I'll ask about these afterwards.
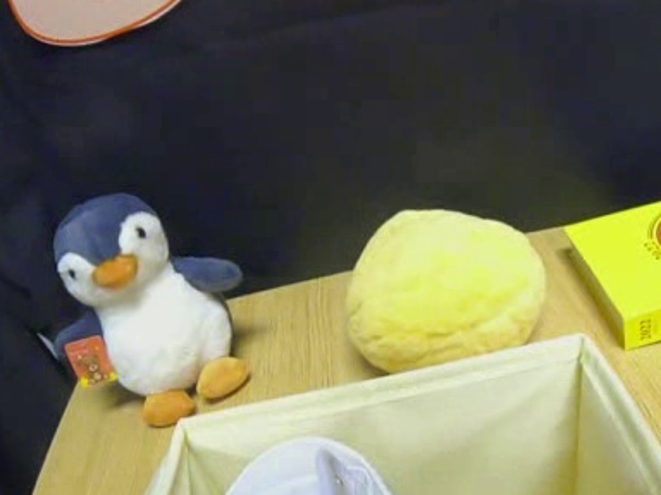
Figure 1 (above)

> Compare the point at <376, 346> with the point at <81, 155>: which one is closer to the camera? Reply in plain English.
That would be the point at <376, 346>.
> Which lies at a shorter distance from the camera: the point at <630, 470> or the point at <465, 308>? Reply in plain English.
The point at <630, 470> is closest.
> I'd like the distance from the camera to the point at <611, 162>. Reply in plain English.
About 65.2 cm.
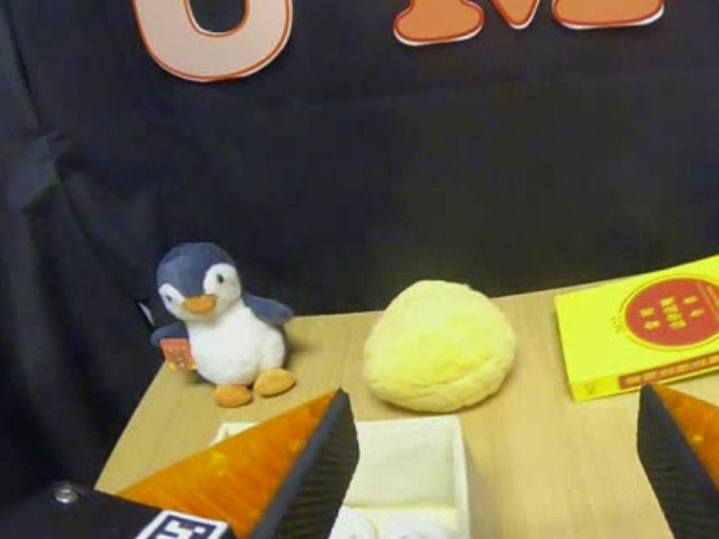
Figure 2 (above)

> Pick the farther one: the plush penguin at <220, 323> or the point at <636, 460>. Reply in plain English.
The plush penguin at <220, 323>, I'd say.
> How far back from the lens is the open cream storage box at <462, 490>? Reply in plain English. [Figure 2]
Looks like 34.6 cm.
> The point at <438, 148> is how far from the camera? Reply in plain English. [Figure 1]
Close to 66.8 cm.
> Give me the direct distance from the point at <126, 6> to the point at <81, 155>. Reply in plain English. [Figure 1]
approx 24.3 cm
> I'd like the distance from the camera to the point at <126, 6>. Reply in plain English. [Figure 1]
60.2 cm.
